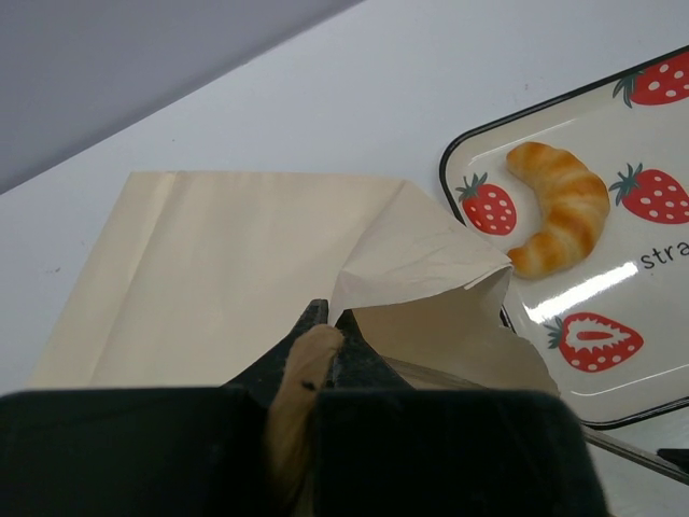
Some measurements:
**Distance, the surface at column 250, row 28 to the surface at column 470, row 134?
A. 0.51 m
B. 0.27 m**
B.

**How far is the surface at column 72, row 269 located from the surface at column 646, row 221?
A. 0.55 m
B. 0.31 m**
A.

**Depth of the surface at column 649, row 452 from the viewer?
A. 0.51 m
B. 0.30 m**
B.

